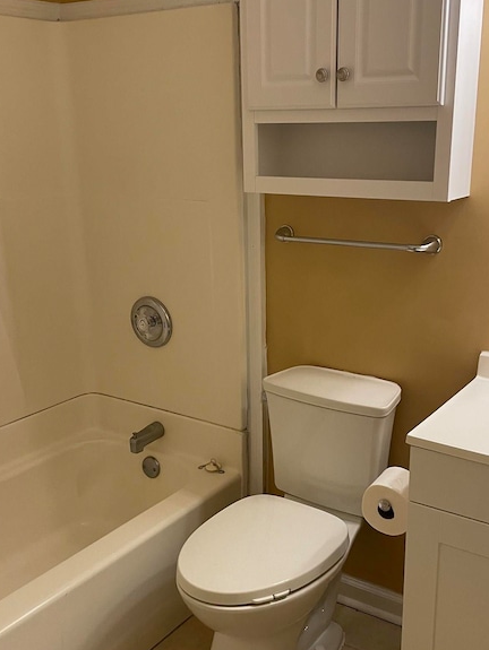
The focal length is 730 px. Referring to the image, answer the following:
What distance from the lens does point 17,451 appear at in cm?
243

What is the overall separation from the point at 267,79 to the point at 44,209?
97cm

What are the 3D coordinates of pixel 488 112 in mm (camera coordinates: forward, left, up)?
(1740, -582, 507)

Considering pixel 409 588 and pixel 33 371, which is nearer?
pixel 409 588

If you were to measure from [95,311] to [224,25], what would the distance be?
1.07 metres

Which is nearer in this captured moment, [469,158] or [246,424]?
[469,158]

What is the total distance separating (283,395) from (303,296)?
0.31 m

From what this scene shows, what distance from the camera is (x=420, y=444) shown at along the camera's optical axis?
59.7 inches

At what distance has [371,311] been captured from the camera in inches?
80.4

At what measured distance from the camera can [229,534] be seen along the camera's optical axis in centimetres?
184

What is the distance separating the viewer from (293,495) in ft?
7.02

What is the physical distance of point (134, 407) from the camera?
2579 mm

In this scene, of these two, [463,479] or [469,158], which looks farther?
[469,158]

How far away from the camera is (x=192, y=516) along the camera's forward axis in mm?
2156

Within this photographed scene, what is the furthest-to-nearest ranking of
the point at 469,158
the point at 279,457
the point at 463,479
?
the point at 279,457, the point at 469,158, the point at 463,479

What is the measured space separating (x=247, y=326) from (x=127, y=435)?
68cm

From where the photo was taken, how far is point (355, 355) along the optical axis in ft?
6.90

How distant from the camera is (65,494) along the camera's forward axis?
2.55 meters

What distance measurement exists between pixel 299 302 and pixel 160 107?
72 cm

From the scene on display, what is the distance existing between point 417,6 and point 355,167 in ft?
1.51

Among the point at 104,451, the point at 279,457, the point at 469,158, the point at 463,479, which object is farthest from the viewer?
the point at 104,451

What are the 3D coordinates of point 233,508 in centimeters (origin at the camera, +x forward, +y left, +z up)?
(197, 3, -50)

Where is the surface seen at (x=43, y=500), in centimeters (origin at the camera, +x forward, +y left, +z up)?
(248, 68, -59)
